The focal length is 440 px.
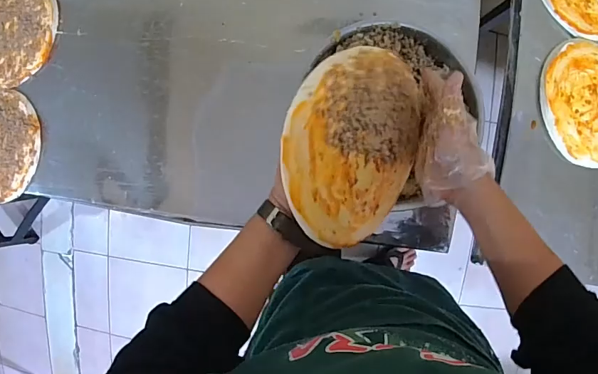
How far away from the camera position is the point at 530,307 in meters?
0.37

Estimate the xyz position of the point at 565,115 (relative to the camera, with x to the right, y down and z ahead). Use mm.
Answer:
(391, -114, 552)

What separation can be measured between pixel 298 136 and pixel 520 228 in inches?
8.97

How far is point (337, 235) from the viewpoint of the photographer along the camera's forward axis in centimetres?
43.3

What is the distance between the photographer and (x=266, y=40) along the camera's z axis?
612 millimetres

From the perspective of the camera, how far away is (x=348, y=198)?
42.6cm

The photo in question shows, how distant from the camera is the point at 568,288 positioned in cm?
35.5

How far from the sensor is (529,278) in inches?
14.63

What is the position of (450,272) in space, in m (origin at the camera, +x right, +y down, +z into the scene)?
(0.477, 0.263, 1.299)

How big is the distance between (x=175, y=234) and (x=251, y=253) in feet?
3.00

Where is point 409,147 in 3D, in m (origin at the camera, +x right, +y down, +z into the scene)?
(0.125, -0.046, 0.482)

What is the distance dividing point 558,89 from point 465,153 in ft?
0.96

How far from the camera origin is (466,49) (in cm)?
58.2

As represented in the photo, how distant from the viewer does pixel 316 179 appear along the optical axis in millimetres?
396

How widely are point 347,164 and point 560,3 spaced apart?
1.519ft

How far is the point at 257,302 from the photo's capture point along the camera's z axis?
406 mm
